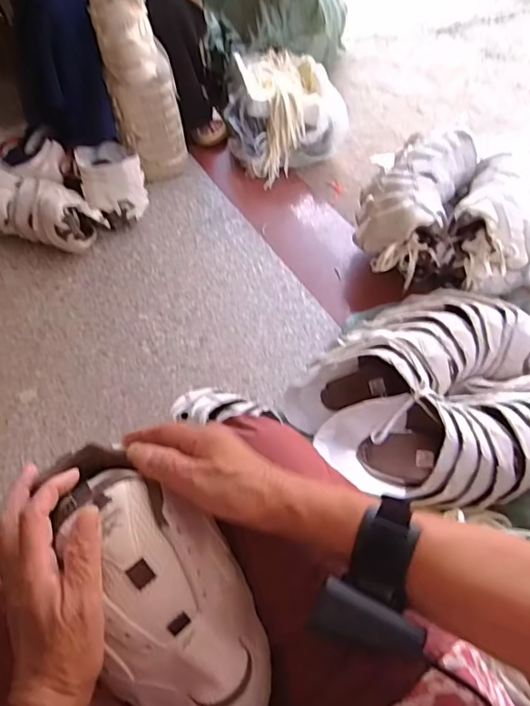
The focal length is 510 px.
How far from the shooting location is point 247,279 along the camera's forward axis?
1.175 meters

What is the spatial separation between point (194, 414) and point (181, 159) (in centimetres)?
85.3

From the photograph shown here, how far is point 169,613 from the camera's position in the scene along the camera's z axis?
36.4 centimetres

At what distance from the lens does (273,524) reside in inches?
13.61

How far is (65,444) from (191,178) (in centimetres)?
80.7

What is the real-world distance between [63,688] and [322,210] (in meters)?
1.211

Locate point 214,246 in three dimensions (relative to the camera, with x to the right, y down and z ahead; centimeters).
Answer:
(-12.3, -26.0, 124.1)

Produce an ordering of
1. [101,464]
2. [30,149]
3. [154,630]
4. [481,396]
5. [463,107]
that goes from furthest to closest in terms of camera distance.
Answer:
[463,107]
[30,149]
[481,396]
[101,464]
[154,630]

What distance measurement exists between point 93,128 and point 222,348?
0.706 metres

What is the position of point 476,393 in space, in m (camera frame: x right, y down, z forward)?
(0.376, 0.072, 0.901)

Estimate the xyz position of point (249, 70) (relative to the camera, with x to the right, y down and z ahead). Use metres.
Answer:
(-0.046, -0.820, 1.474)

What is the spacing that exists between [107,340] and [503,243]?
819 millimetres

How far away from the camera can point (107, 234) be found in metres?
1.257

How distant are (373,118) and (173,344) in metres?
1.173

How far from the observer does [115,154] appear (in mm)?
1323

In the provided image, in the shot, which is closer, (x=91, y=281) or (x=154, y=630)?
(x=154, y=630)

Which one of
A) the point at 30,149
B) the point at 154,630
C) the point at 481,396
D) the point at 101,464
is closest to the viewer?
the point at 154,630

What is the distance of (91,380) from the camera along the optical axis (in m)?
1.014

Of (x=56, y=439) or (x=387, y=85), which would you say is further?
(x=387, y=85)

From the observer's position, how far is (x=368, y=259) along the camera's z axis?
3.868 feet

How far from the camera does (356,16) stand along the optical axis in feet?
7.629

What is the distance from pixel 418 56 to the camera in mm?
2118

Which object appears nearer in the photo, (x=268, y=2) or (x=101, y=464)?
(x=101, y=464)
